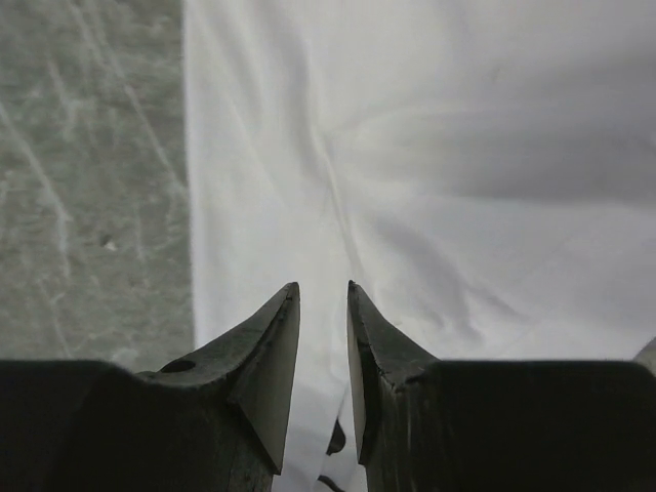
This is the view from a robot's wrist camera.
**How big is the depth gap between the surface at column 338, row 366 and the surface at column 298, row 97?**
81 millimeters.

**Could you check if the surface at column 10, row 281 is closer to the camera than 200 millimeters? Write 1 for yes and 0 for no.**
0

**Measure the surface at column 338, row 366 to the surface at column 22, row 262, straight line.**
280 millimeters.

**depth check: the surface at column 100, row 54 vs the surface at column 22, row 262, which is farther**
The surface at column 22, row 262.

